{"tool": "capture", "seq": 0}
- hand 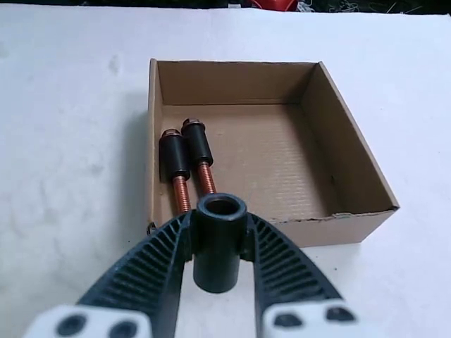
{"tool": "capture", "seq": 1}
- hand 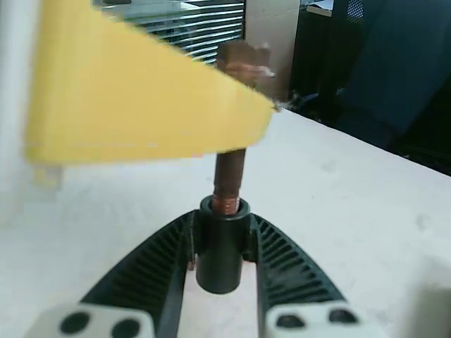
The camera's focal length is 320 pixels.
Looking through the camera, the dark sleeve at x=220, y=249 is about 12.5 centimeters away.
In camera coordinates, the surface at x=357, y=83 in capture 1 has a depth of 49.1 centimeters.
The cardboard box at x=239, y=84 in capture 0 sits 28.5 centimeters from the camera.
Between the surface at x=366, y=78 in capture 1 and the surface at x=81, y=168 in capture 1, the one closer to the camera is the surface at x=81, y=168 in capture 1.
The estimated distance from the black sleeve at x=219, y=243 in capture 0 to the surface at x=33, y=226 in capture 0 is 16.3 centimeters.
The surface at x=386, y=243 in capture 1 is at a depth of 30.8 centimeters.
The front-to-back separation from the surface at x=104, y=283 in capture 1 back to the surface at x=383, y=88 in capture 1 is 38.3 centimeters.
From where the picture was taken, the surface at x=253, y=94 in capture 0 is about 29.4 centimeters away.
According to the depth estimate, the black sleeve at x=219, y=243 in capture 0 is 12.5 centimeters from the camera.
